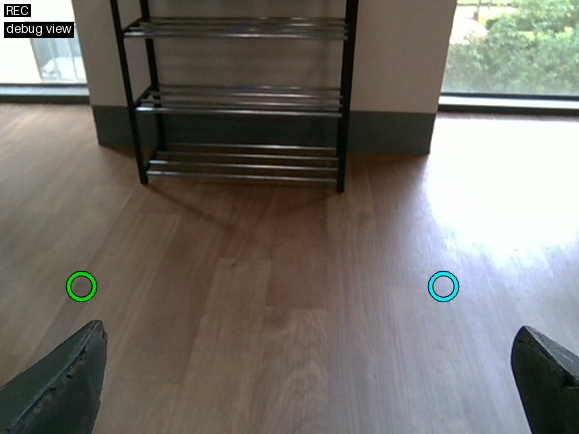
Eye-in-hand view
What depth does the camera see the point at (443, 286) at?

89.7 centimeters.

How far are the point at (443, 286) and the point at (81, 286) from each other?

66.7 centimeters.

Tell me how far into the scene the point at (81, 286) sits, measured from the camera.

89.1 centimeters.

